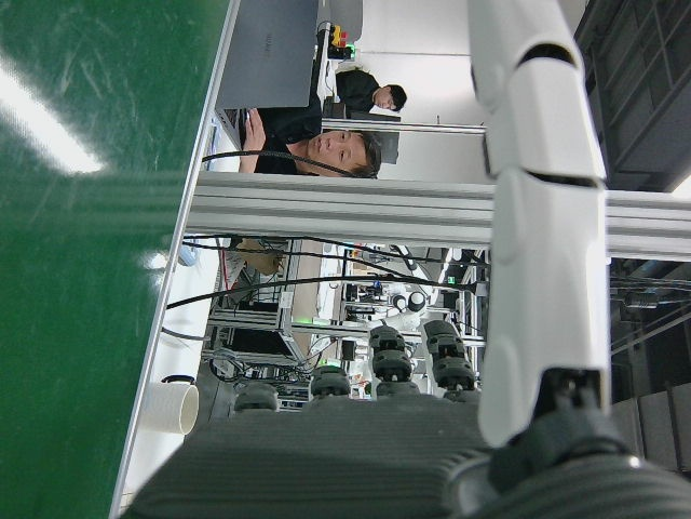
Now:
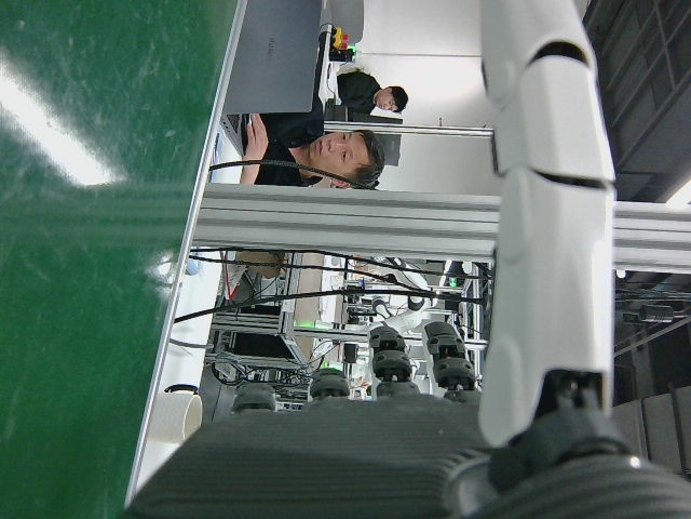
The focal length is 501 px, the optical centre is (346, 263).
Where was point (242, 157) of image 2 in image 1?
[240, 149]
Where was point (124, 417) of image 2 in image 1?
[119, 387]
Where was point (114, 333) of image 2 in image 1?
[109, 304]
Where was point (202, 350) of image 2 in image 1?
[199, 343]
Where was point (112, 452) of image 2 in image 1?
[107, 419]
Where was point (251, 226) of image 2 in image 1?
[245, 213]
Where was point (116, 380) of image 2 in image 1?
[110, 349]
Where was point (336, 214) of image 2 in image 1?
[329, 202]
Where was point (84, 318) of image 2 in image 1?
[80, 286]
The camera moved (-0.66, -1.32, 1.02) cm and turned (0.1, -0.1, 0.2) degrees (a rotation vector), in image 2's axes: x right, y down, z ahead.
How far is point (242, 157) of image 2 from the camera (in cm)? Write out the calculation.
In image 1: (240, 149)
Lens distortion: small
Without the rotation = (240, 149) rotated by (-0.1, 0.1, -0.2) degrees = (241, 150)
Shift in y = 150 - 157 = -7 px, too small to triangulate
Depth by eye ≈ 128.3 cm
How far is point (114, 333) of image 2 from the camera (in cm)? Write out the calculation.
In image 1: (109, 304)
Lens distortion: small
Without the rotation = (109, 304) rotated by (-0.1, 0.1, -0.2) degrees = (110, 306)
Shift in y = 306 - 333 = -27 px
Pixels from centre = 306 - 263 = 43 px
Depth = (focal length × move down - pixels from centre × move ahead) / shift = (501 × (-1.32) - 43 × 1.02) / (-27) = (-661.32 - 43.86) / (-27) = -705.18 / (-27) = 26.1 cm
